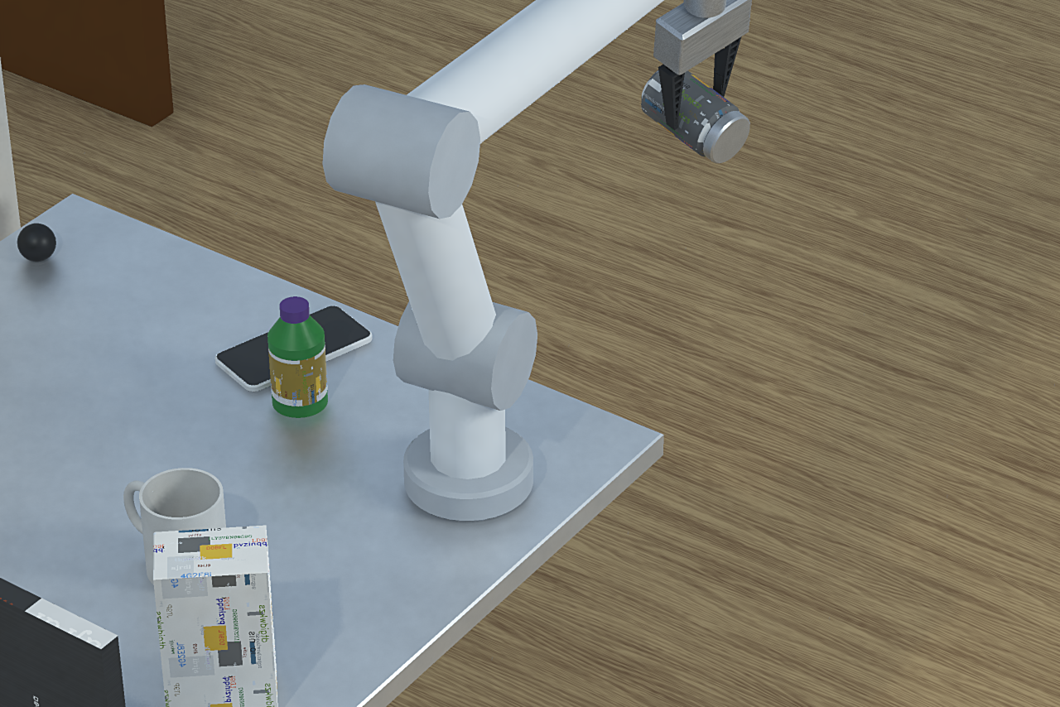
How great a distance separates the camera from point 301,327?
10.509 ft

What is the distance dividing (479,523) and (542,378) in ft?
5.71

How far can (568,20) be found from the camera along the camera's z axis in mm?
2981

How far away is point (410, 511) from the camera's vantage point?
312.4 centimetres

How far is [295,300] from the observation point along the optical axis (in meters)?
3.21

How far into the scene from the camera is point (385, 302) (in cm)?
501.3

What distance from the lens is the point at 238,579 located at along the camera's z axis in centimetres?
278.3

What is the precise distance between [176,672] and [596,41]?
0.72 m

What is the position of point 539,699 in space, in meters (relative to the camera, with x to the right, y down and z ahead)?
(0.013, 0.465, 4.241)

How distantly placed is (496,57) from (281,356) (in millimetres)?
472

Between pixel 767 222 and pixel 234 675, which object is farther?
pixel 767 222

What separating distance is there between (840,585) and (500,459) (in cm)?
141.1

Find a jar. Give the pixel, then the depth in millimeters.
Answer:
[700, 118], 3431 millimeters

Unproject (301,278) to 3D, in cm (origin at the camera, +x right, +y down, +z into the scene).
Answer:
(-36.8, -12.1, 507.0)

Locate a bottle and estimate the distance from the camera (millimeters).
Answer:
(297,361), 3210 millimeters

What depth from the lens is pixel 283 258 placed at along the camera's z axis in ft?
16.79

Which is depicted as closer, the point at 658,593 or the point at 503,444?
the point at 503,444

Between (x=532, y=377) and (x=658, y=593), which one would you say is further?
(x=532, y=377)

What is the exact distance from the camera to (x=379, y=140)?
2.77 m
